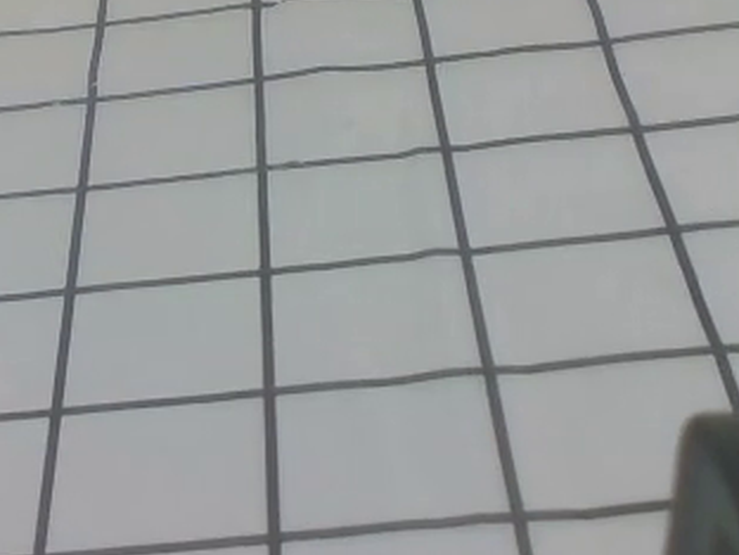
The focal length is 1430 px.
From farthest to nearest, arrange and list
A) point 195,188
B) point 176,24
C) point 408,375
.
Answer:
point 176,24 > point 195,188 > point 408,375

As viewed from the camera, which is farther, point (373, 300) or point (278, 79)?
point (278, 79)

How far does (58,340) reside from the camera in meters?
0.328

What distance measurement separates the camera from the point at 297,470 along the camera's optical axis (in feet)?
0.969

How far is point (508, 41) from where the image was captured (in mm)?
406

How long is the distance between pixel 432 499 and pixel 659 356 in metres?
0.061

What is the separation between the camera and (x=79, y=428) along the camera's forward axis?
1.009 feet

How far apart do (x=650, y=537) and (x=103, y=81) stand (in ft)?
0.691

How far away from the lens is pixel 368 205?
0.357m

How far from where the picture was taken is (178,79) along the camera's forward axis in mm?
406

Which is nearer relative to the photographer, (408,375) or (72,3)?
(408,375)

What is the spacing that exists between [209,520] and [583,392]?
0.083 m

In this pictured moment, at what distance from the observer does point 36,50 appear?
0.422 m

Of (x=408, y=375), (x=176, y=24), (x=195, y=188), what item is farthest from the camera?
(x=176, y=24)

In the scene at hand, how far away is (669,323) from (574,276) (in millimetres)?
25

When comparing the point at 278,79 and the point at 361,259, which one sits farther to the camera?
the point at 278,79

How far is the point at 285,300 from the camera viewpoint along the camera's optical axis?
0.334 metres

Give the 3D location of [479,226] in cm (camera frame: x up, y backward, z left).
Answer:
(1.2, -34.9, -2.6)

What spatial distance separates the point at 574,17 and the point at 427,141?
6.9 centimetres

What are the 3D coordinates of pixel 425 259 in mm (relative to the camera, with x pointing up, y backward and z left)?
(4, -341, -13)

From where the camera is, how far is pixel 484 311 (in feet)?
1.072

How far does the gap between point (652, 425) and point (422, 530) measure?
0.053 m

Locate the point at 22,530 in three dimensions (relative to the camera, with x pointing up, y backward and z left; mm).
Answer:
(-52, -288, 71)
